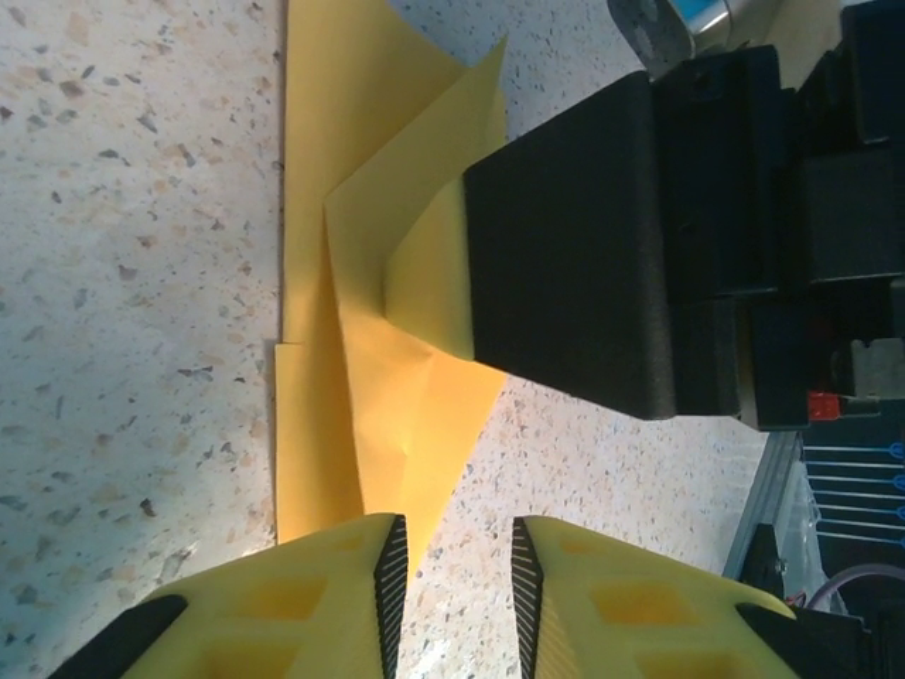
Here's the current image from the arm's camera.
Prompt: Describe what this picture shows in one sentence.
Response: A wrist camera view shows a gripper's yellow fingers near a folded yellow-orange sheet on a speckled pale surface, with another black and yellow robot part touching or hovering over the sheet.

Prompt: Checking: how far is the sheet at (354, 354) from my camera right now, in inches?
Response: 5.5 in

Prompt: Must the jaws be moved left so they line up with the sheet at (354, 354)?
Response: yes

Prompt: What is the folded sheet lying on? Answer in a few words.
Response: A speckled pale surface

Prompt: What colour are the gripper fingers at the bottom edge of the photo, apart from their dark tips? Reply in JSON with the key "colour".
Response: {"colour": "yellow"}

